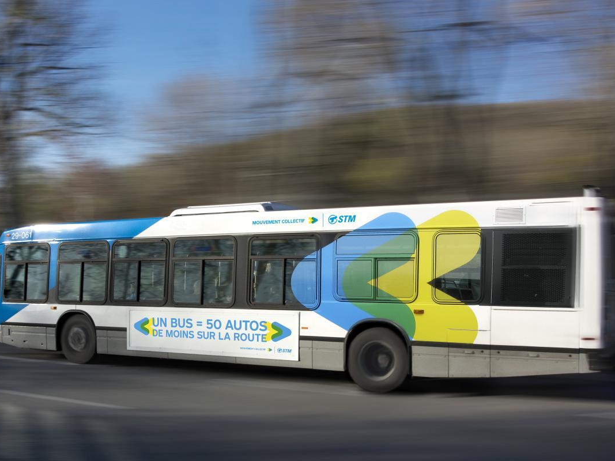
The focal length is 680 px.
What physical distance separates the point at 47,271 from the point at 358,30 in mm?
9243

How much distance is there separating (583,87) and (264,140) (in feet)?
26.5

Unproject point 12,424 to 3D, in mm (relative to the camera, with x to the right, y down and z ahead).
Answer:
(-3041, 2005, 6968)

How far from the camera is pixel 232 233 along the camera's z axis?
11.0 m

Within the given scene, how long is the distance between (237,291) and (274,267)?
78cm

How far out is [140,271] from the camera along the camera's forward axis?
11844 mm

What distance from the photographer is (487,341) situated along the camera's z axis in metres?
8.78

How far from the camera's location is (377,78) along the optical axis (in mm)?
16733

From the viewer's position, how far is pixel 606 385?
10.3 metres

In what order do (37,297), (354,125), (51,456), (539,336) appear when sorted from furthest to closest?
(354,125)
(37,297)
(539,336)
(51,456)

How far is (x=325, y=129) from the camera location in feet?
56.7

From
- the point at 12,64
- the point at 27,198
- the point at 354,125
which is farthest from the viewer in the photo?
the point at 27,198

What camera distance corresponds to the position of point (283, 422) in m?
7.29

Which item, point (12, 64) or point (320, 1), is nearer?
point (320, 1)

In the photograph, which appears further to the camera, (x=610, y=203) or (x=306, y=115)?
(x=306, y=115)

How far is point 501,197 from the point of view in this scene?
55.4 ft

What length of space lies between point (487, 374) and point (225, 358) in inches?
163

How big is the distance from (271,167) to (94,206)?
1160 cm

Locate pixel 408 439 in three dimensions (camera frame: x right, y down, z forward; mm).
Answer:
(966, 2002, 6508)

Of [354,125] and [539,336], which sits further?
[354,125]

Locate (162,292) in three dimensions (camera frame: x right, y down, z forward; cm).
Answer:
(-246, 105, 1153)

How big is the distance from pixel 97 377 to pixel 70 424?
12.7ft

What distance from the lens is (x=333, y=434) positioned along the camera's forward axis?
6.68 meters
